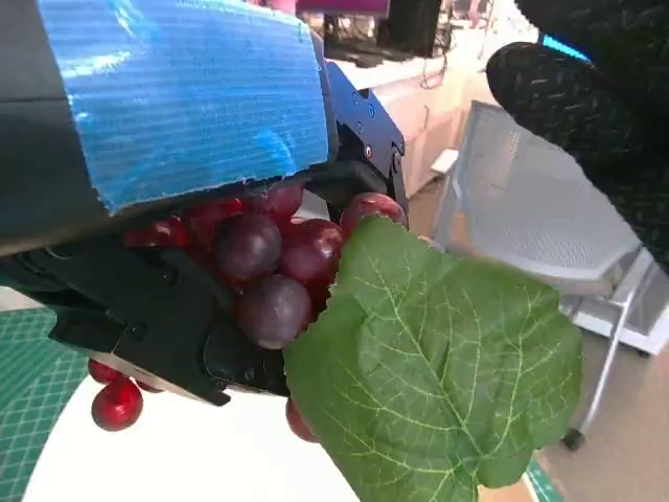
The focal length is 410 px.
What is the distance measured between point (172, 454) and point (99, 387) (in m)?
0.064

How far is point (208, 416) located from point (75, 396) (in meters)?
0.092

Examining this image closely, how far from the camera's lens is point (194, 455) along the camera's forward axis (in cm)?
25.6

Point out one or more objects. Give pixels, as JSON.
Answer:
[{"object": "broad green leaf", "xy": [418, 356]}]

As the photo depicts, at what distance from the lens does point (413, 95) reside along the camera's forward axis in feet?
5.588

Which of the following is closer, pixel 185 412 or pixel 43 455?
pixel 43 455

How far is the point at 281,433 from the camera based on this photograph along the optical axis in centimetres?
27.6

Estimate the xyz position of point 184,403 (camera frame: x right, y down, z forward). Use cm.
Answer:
(-10.4, 10.5, 28.6)

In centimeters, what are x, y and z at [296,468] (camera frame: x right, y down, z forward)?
(-2.3, 13.4, 25.6)

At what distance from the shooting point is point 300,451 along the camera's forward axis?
265mm

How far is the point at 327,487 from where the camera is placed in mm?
247

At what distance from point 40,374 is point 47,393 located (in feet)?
0.072

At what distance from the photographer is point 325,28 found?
1.634 m

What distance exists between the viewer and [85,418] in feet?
0.702

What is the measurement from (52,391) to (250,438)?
0.151 metres

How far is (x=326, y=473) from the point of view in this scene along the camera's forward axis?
0.835ft
